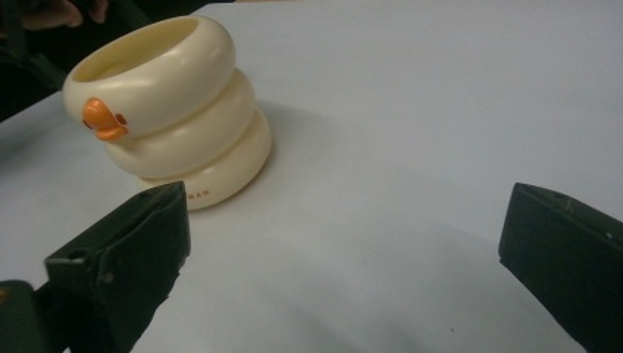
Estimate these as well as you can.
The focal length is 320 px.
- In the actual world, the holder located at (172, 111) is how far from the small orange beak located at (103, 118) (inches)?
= 1.2
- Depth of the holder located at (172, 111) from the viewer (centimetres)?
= 16.2
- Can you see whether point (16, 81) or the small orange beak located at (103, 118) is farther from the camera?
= point (16, 81)
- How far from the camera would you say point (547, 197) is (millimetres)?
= 73
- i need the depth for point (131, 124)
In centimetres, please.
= 15.7
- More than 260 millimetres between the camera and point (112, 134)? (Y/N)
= N.
